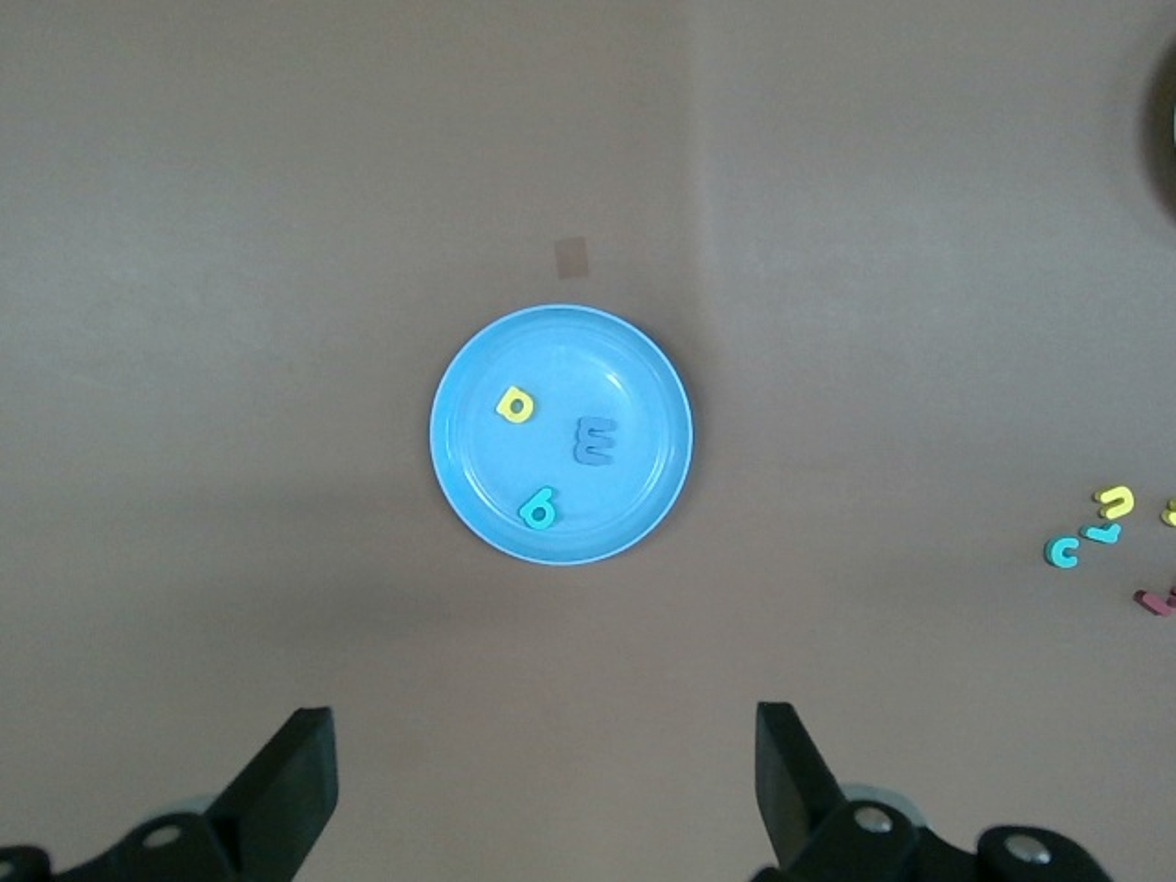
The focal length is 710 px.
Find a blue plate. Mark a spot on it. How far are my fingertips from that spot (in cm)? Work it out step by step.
Where the fingertips would meet: pixel (549, 718), depth ≈ 16.4 cm
Blue plate: pixel (561, 432), depth ≈ 55.6 cm
Ahead = object depth - fingertip depth = 55.6 - 16.4 = 39.2 cm
Right of the fingertips ≈ -1.5 cm
Down from the fingertips ≈ -7.5 cm
Straight-line distance = √(ahead² + right² + down²) = √(39.2² + (-1.5)² + (-7.5)²) = 39.9 cm
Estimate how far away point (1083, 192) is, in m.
0.538
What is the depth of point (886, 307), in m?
0.549
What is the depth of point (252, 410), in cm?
55.9
